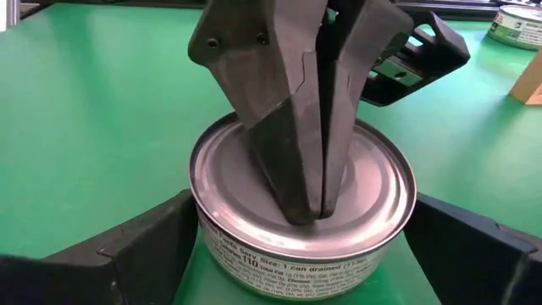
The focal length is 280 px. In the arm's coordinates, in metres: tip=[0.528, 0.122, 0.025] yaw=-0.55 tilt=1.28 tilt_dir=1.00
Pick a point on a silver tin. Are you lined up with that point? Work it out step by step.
Silver tin: at (292, 236)
Spot straight below the gripper: (300, 200)
Gap right in the image ≈ -0.005 m
Gap up in the image ≈ -0.024 m
Image right, in the arm's axes = (cos(yaw), sin(yaw)) = (cos(-0.55), sin(-0.55)) = (0.853, -0.523)
Image up, in the arm's axes = (-sin(yaw), cos(yaw)) = (0.523, 0.853)
Move = gap right × image right + gap up × image up = -0.005 × (0.853, -0.523) + (-0.024) × (0.523, 0.853) = (-0.017, -0.018) m
Goal = tip + move = (0.528, 0.122) + (-0.017, -0.018) = (0.511, 0.104) m
Distance to move = √((-0.017)² + (-0.018)²) = 0.025 m
Lined up (within 0.02 m)? 0.025 ≥ 0.02, so no
